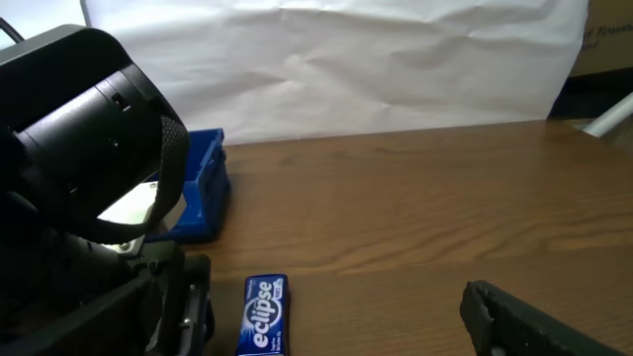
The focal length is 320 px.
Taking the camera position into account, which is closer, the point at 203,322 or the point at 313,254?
the point at 203,322

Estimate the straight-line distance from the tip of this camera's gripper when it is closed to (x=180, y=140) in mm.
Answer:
85

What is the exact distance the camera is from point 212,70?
1.768ft

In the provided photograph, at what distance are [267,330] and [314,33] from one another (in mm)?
454

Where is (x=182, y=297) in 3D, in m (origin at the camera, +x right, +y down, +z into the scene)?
(-0.079, 0.070, 0.194)

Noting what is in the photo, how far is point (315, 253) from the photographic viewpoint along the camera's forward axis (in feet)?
1.155

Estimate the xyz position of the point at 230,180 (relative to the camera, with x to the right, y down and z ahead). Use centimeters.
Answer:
(-13.0, -0.1, 50.3)

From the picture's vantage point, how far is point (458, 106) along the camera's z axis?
0.617 meters

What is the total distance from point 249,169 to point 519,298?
0.399 m

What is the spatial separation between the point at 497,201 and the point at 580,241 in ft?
0.313

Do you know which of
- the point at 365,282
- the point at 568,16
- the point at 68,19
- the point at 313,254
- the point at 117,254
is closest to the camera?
the point at 117,254

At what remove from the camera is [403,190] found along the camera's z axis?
0.452 meters

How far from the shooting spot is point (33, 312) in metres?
0.137

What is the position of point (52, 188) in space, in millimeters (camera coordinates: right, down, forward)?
(-91, 3, 112)

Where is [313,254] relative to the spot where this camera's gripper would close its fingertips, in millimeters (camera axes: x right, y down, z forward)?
(-2, 49, 251)

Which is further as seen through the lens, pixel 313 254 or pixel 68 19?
pixel 68 19

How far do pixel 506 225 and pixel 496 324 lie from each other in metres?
0.342

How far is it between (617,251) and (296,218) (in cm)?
34.5

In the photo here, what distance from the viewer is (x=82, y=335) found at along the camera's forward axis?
0.065m

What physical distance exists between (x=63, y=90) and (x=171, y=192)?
0.055 m

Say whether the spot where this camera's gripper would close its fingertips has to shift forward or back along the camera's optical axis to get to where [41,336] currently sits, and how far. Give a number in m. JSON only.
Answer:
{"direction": "back", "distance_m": 0.039}

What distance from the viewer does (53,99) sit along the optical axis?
0.368ft

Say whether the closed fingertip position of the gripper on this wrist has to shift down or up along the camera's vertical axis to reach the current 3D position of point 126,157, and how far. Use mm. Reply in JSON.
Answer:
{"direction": "up", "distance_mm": 40}

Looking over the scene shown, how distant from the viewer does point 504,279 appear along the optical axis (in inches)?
12.10

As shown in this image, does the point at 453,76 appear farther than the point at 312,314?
Yes

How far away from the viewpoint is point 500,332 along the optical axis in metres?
0.081

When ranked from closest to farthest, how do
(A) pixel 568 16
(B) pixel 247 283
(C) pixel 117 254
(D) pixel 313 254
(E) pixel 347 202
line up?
(C) pixel 117 254 → (B) pixel 247 283 → (D) pixel 313 254 → (E) pixel 347 202 → (A) pixel 568 16
